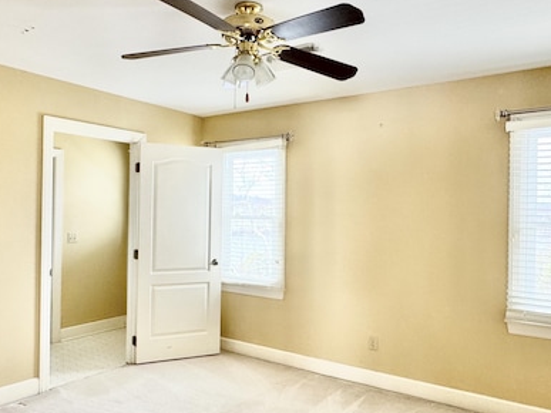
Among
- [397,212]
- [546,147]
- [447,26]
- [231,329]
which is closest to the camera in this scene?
[447,26]

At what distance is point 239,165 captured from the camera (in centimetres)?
473

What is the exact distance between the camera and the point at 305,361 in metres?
4.14

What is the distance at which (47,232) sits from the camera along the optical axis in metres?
3.54

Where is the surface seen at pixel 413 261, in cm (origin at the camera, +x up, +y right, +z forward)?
(-46, 112, 365)

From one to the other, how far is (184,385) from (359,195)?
87.0 inches

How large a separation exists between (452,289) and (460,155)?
1032 millimetres

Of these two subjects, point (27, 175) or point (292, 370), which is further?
point (292, 370)

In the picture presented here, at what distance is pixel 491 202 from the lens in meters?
3.35

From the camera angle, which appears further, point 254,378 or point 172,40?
point 254,378

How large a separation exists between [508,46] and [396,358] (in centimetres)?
242

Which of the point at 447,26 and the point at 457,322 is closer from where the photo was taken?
the point at 447,26

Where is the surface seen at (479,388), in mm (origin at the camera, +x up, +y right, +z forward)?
(-1372, 1530, 3310)

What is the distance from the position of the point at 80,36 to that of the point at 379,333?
313cm

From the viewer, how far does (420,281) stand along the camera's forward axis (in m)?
3.60

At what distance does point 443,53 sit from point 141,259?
302 cm

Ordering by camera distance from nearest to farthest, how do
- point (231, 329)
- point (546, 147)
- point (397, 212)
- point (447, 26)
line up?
point (447, 26) → point (546, 147) → point (397, 212) → point (231, 329)

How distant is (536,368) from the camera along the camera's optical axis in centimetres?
312

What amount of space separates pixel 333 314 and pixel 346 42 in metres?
2.31

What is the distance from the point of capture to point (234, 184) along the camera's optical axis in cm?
476

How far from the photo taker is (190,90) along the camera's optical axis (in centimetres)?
395

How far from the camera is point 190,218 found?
4446mm

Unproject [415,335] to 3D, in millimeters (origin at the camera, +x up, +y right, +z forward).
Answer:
(-1056, 1133, 3598)
